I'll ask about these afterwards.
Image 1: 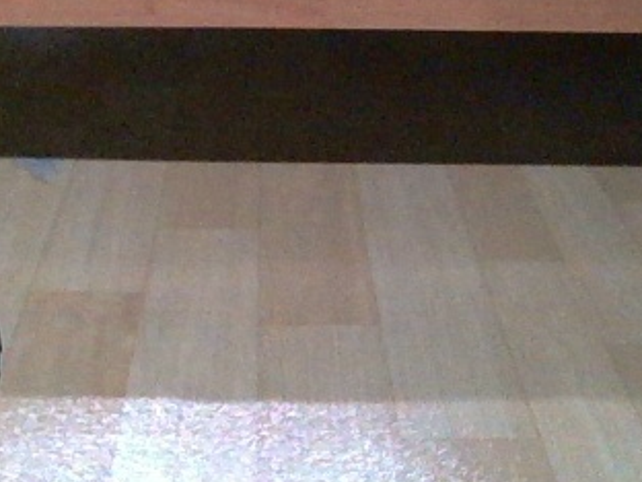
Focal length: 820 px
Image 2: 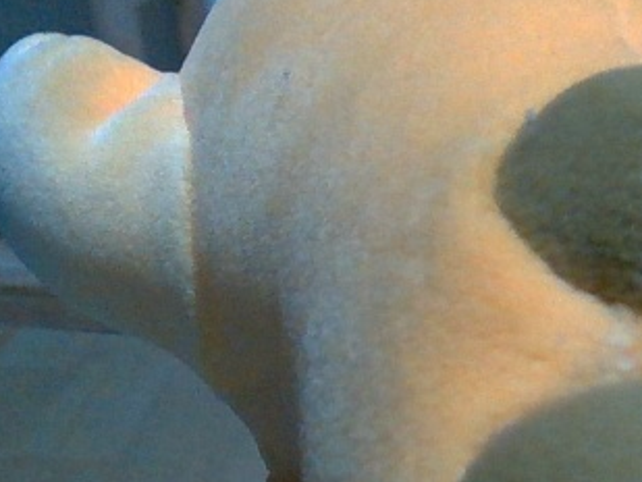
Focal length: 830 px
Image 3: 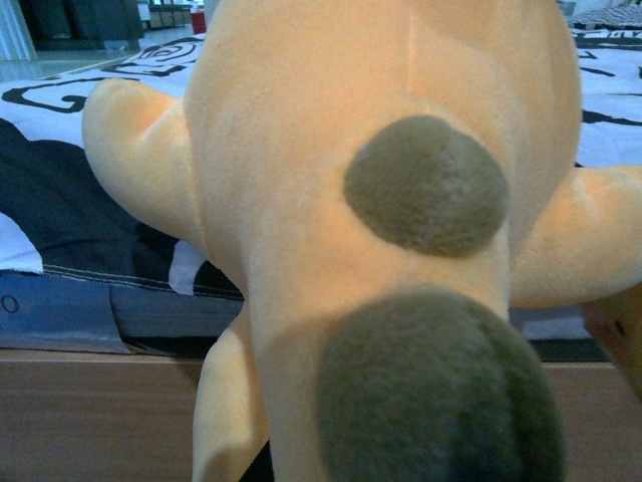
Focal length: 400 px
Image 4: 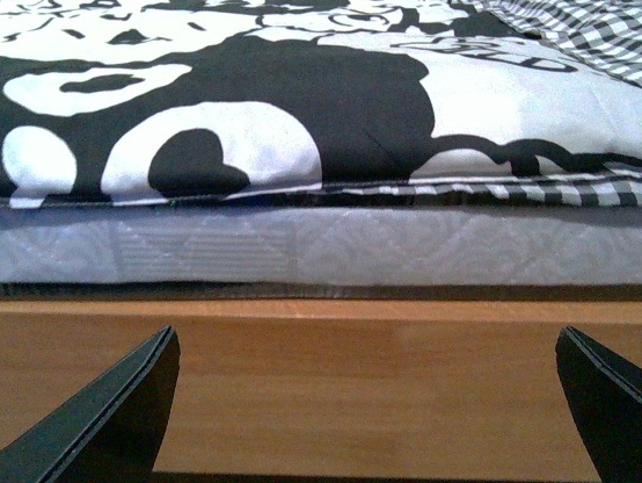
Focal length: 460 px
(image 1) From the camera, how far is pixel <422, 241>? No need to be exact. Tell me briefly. Somewhere near 99 centimeters.
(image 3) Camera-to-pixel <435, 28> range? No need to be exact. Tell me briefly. Roughly 8 centimeters from the viewpoint.
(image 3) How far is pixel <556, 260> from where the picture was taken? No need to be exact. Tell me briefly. Looks like 11 centimeters.
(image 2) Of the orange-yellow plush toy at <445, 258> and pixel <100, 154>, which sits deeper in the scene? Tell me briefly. Pixel <100, 154> is more distant.
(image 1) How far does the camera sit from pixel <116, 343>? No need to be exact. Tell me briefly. I'd estimate 84 centimeters.
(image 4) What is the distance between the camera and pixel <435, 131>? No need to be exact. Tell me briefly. 24 centimeters, roughly.
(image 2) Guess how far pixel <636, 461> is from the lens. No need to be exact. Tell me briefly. Depth: 5 centimeters.
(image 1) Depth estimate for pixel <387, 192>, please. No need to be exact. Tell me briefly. Close to 106 centimeters.
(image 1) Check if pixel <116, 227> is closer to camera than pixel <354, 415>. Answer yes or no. no
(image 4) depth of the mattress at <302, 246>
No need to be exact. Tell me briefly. The camera is 26 centimeters from the mattress at <302, 246>.
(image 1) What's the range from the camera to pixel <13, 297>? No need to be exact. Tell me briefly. Roughly 88 centimeters.
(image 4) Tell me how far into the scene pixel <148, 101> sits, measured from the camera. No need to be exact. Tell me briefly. Around 27 centimeters.
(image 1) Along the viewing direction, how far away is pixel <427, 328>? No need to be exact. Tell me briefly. The depth is 88 centimeters.
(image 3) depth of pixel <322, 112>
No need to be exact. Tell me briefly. It's about 7 centimeters away.
